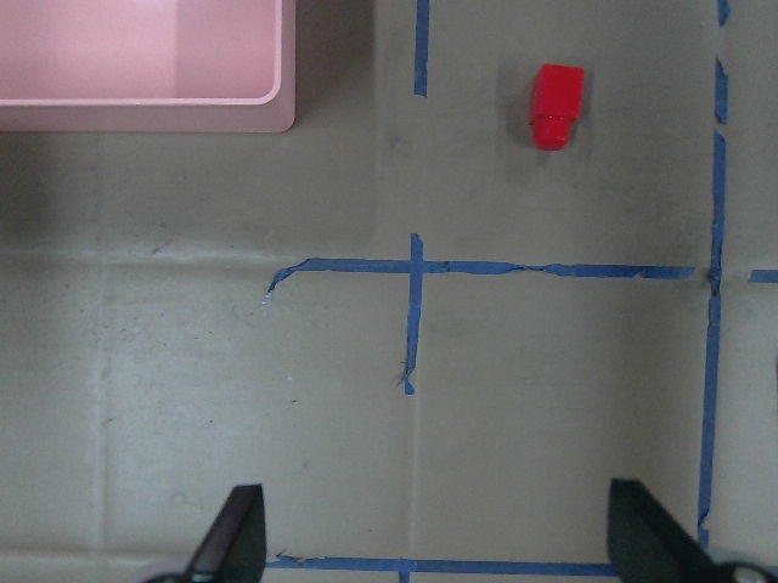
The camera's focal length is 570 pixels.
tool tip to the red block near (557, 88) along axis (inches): 10.8
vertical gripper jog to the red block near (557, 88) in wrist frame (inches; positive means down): -7.0
